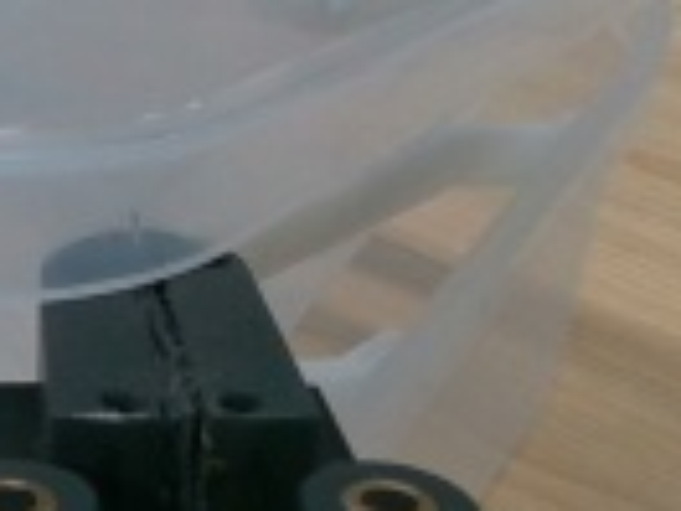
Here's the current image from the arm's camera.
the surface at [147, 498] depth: 8.2 cm
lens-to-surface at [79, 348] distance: 9.0 cm
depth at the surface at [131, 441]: 8.1 cm
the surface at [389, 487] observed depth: 7.8 cm
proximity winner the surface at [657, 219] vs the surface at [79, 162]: the surface at [79, 162]
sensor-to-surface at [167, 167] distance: 10.5 cm
